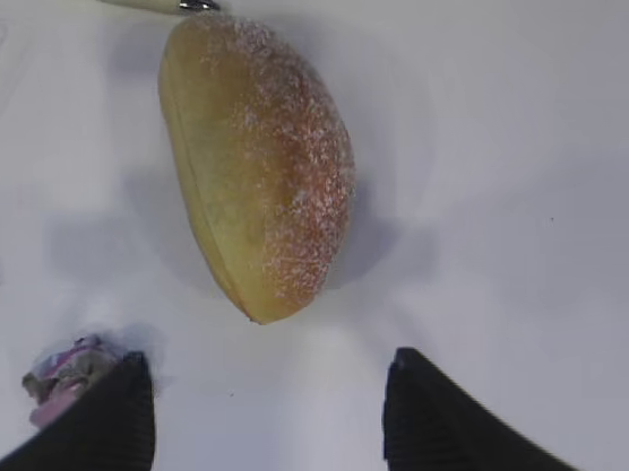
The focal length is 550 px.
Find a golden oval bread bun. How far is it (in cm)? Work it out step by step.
Pixel: (257, 158)
Edges: (180, 182), (350, 140)
Span in pixels = sqrt((350 - 180)**2 + (182 - 140)**2) = 175 px
Real span ~ 6.0 cm
Distance = focal length * real span / span in pixels = 550 * 6.0 / 175 = 18.9 cm
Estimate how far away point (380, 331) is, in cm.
22.6
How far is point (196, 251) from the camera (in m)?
0.234
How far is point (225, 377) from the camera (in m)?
0.230
